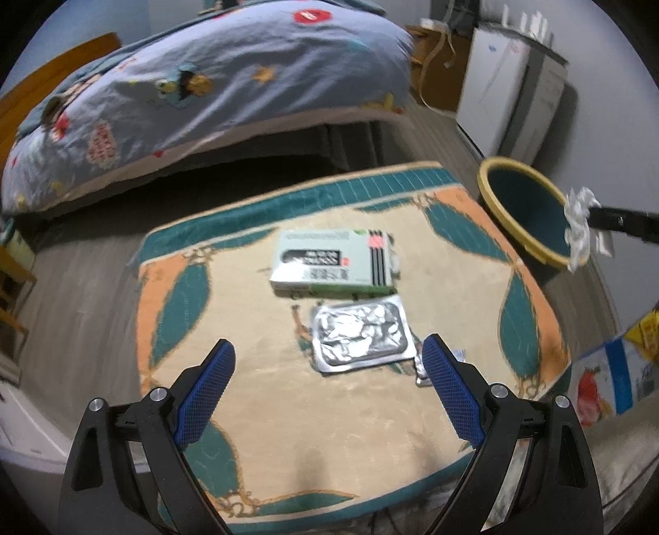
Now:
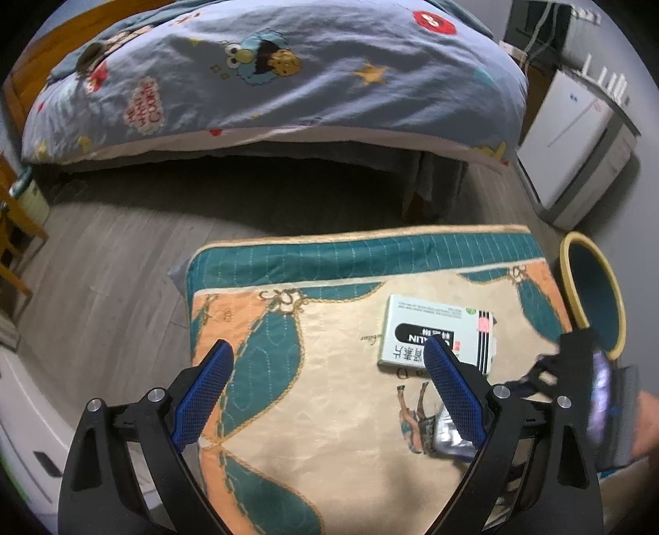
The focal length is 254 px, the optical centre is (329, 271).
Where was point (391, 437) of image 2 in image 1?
[289, 354]
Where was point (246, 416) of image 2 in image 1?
[170, 348]
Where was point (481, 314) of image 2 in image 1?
[372, 233]
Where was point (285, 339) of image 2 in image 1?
[199, 283]
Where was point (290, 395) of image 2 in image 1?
[201, 324]
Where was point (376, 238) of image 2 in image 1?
[274, 196]
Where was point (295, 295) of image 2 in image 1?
[207, 250]
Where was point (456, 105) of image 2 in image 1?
[336, 76]
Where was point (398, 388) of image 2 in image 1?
[292, 307]
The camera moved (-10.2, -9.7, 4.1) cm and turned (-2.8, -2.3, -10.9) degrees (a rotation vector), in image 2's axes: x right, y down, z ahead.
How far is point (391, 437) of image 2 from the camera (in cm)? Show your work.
In image 1: (289, 354)
Lens distortion: too large to triangulate
Estimated depth: about 20.1 cm
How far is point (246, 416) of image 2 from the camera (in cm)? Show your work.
In image 1: (170, 348)
Lens distortion: too large to triangulate
Estimated depth: about 20.2 cm
